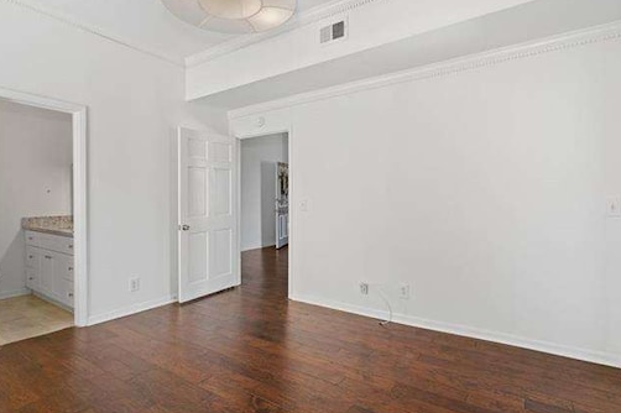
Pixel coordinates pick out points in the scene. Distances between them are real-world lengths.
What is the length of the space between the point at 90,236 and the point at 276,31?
2617 millimetres

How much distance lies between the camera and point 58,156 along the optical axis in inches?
181

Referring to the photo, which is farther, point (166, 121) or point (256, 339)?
point (166, 121)

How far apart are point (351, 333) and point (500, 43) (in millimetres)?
2706

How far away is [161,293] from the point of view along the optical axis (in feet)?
12.7

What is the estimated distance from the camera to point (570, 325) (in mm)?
2807

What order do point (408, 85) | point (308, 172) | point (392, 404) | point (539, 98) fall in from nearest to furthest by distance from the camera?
point (392, 404)
point (539, 98)
point (408, 85)
point (308, 172)

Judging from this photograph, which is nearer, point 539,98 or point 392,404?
point 392,404

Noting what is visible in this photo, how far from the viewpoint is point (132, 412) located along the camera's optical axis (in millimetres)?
2009

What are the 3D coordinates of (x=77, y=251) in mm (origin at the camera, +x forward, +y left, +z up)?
(3144, 2178, -416)

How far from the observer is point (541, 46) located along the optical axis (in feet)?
9.07

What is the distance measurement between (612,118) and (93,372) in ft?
13.5

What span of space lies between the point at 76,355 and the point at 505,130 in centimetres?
386

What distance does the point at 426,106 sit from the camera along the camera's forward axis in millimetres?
3289

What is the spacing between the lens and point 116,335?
3033mm

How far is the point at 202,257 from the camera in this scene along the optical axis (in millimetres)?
4126

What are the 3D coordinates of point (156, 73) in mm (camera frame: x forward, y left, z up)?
(3705, 1721, 1484)

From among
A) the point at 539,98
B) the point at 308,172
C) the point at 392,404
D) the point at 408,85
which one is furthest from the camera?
the point at 308,172

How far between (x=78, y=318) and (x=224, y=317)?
134 centimetres

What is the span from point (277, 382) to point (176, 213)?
2.39 meters

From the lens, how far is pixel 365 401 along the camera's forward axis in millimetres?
2184

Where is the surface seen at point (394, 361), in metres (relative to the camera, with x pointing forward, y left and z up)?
(2.70, -0.61, -1.14)

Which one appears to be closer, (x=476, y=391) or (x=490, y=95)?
(x=476, y=391)
